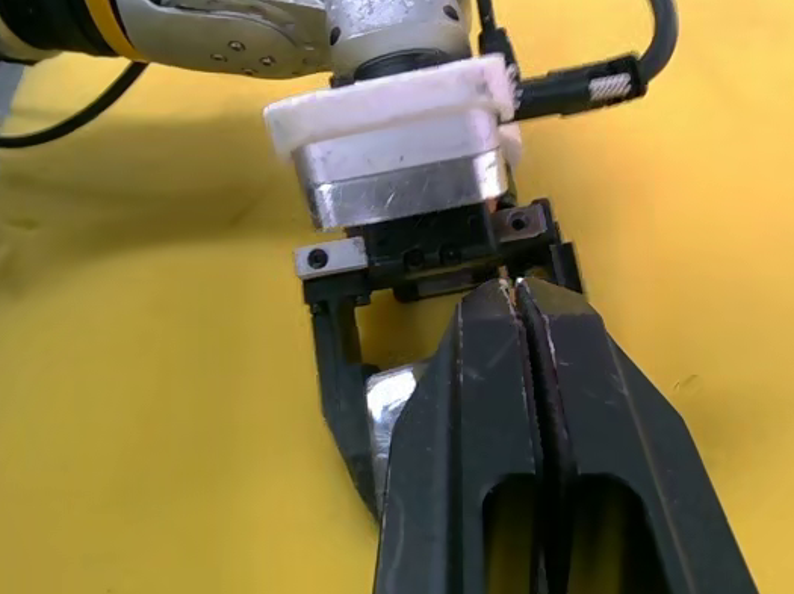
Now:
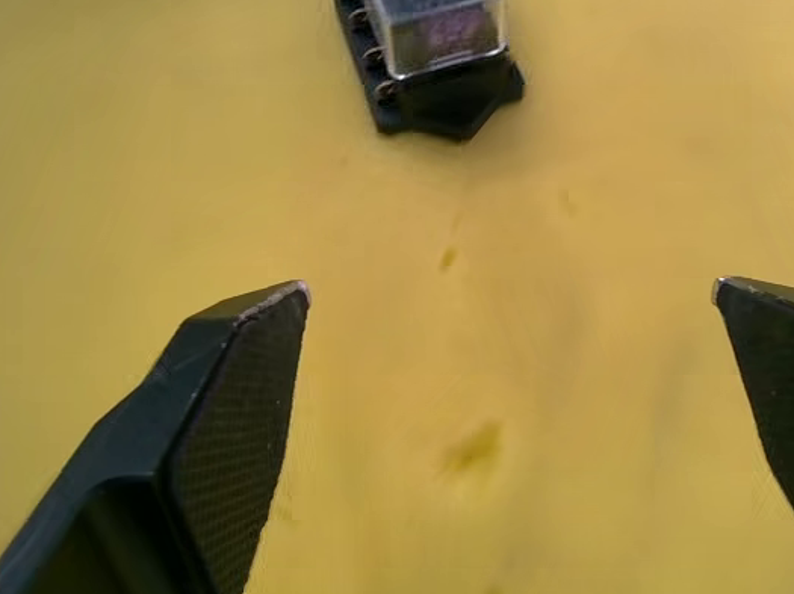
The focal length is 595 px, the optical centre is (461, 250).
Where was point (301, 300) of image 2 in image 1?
on the gripper
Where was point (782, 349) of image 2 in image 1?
on the gripper
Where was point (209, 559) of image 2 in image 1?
on the gripper
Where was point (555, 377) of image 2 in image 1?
out of view
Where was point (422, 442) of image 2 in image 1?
out of view
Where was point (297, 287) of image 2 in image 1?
on the gripper
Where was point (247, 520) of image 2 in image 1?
on the gripper
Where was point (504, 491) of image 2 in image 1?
out of view
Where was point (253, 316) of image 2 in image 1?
on the gripper
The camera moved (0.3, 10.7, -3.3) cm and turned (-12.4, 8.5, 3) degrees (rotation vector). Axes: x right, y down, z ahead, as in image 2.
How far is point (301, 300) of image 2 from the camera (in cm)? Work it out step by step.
Same point in image 1: it moves with the camera, so can't triangulate
Depth by eye ≈ 9.8 cm
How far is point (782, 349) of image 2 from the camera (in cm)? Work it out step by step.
Same point in image 1: it moves with the camera, so can't triangulate
Depth by eye ≈ 8.3 cm
